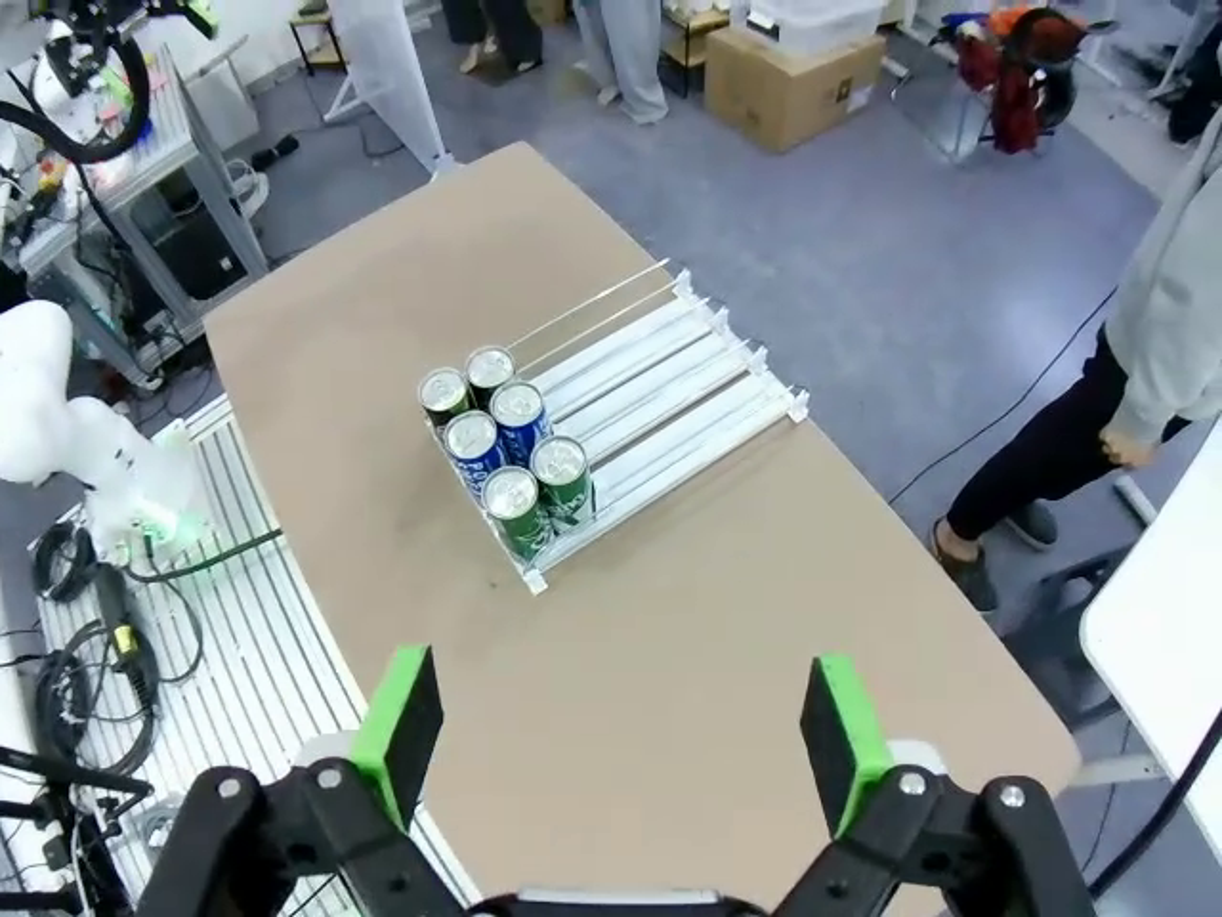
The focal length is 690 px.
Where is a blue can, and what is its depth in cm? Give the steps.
Position in the image: (520, 415)
Opposite edges: (501, 431), (544, 415)
Span in pixels = √((544 - 501)² + (431 - 415)²) = 46 px
Real span ≈ 4.3 cm
Depth = focal length · real span / span in pixels = 690 · 4.3 / 46 = 64.5 cm
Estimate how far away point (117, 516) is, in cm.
82.3
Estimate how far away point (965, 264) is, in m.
2.02
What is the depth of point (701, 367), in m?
0.82
